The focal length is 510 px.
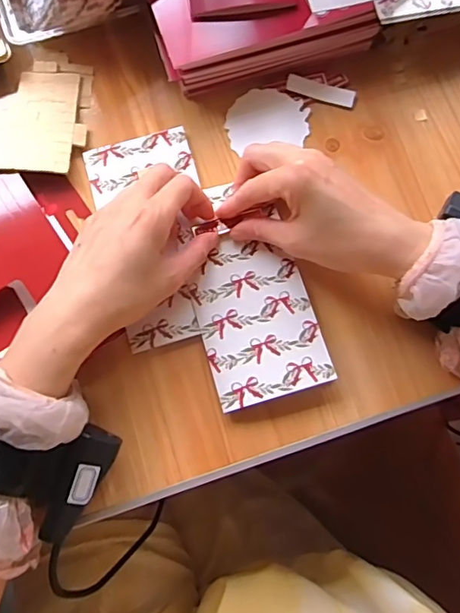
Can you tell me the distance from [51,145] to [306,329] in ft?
0.825

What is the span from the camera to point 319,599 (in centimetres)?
46.8

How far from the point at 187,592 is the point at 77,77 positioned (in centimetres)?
48.6

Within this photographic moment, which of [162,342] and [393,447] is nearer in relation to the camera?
[162,342]

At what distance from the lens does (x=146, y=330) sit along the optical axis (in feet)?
1.277

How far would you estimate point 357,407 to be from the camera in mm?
386

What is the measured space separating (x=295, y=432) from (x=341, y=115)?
26.7cm

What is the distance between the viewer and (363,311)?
1.306 ft

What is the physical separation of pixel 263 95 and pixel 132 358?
24.9cm

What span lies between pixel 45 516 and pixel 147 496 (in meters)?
0.070

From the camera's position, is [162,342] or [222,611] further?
[222,611]

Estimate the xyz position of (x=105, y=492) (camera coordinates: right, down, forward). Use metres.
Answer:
(-0.088, 0.130, 0.372)

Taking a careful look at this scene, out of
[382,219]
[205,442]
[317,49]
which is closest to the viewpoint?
[382,219]

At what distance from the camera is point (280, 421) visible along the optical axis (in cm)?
38.4

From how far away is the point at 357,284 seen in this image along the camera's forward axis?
0.404 metres

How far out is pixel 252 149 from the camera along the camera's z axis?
0.373 metres

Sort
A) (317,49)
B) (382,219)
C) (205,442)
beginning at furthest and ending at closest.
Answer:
(317,49), (205,442), (382,219)

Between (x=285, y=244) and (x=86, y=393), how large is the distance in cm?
18.2

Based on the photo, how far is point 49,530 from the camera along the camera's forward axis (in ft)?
1.107

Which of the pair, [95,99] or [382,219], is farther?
[95,99]

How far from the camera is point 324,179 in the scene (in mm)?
333

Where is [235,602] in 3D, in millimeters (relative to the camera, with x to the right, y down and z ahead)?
(5, 243, 445)

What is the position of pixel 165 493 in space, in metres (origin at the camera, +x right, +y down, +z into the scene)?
(-0.046, 0.132, 0.376)
